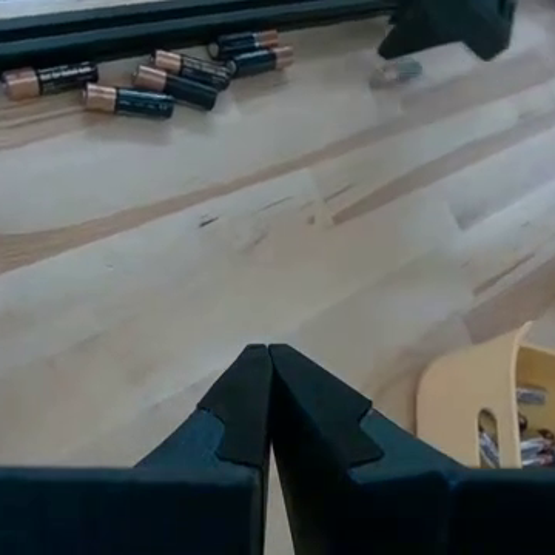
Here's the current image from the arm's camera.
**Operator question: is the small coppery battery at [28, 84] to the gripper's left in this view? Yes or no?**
Yes

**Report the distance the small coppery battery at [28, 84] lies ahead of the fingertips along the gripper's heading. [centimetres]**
17 cm

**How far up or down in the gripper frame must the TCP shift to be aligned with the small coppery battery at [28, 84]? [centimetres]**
Up by 6 cm

